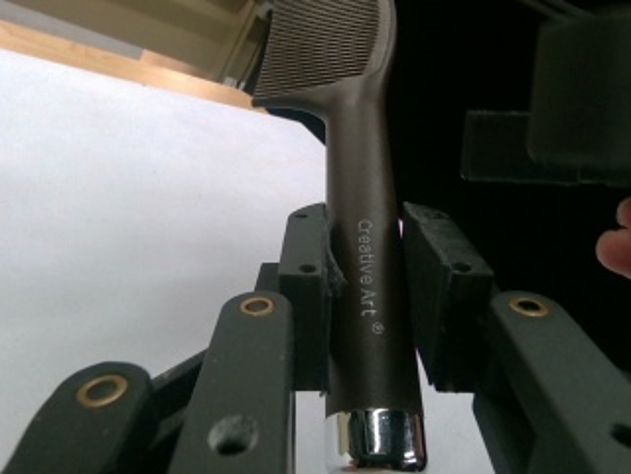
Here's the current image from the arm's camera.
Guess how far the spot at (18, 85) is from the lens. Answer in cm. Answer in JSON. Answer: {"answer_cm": 25.2}
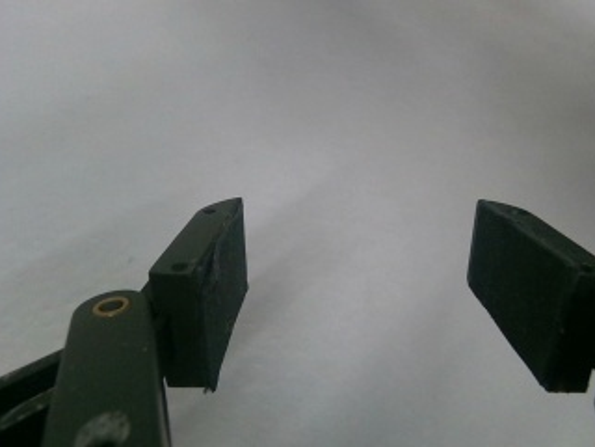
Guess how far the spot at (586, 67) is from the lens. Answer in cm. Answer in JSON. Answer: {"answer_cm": 26.4}
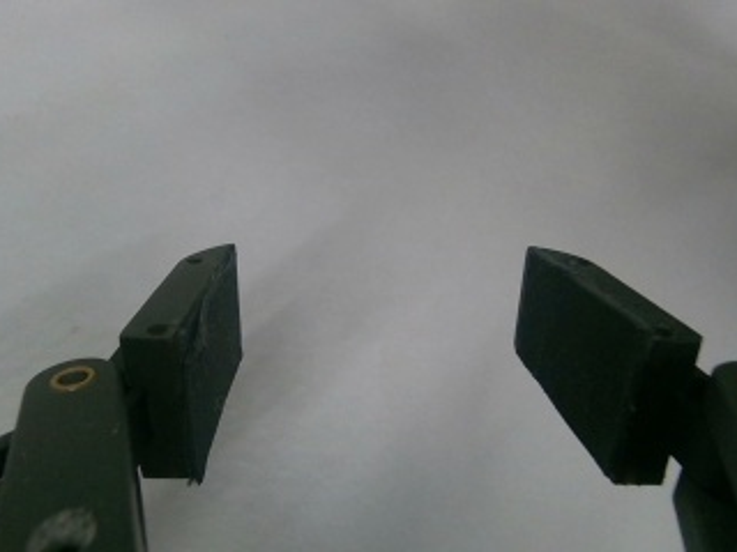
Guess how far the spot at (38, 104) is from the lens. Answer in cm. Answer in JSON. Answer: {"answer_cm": 13.9}
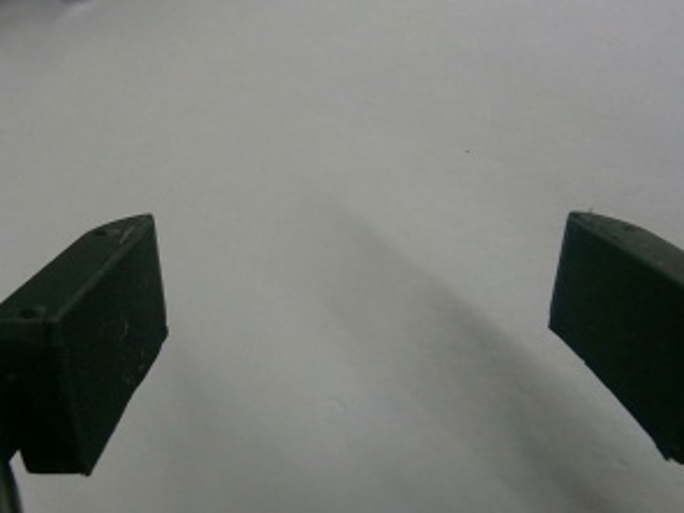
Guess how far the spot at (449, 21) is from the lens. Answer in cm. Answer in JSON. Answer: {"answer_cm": 18.8}
